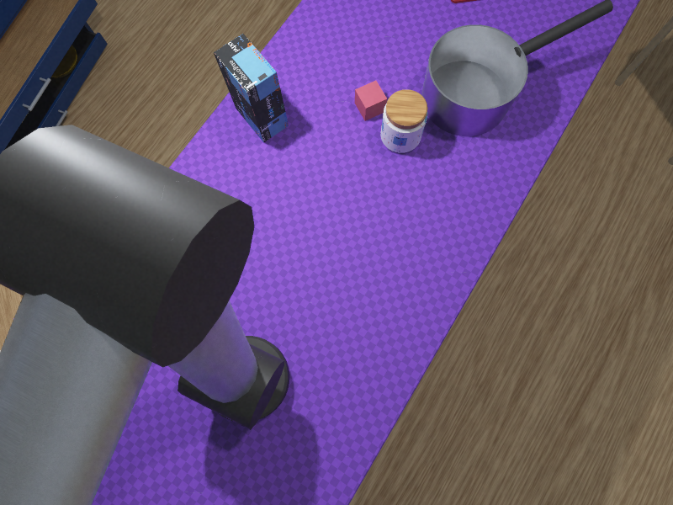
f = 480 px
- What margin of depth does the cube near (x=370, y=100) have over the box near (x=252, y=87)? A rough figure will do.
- 5in
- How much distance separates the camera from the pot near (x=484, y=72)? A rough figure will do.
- 36in
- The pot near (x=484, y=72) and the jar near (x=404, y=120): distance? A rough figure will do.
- 10in
